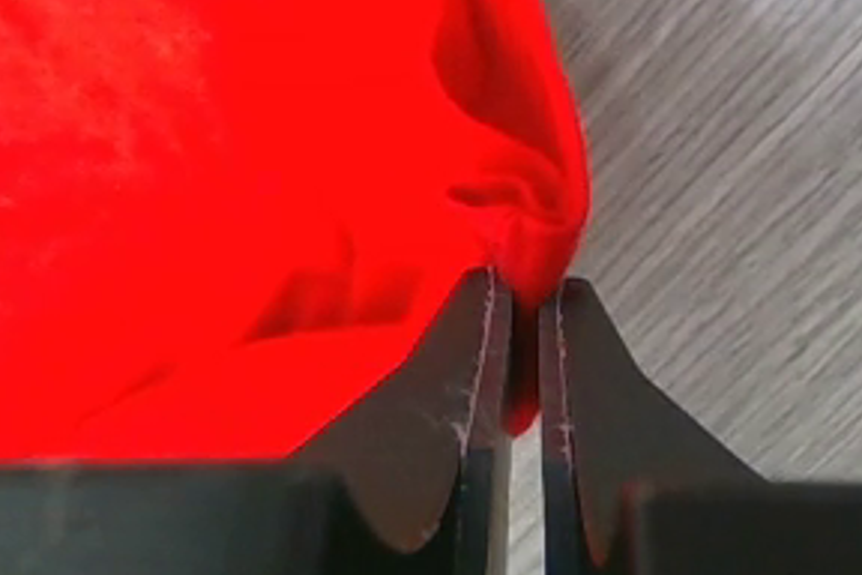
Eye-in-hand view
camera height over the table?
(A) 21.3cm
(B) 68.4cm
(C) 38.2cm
A
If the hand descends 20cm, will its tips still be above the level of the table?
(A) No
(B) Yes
A
